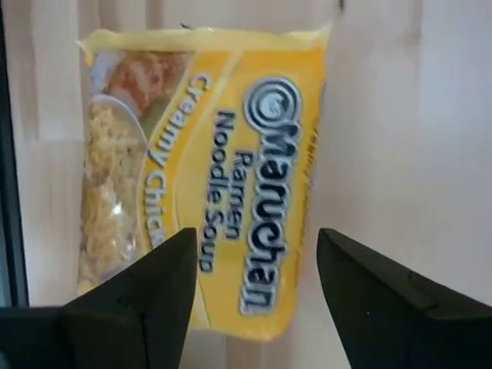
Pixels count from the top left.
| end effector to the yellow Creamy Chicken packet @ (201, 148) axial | 4 centimeters |
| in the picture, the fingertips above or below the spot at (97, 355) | Above |
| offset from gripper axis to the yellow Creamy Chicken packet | Left 2 centimeters / up 2 centimeters |
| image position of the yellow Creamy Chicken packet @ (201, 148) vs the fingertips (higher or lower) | Higher |
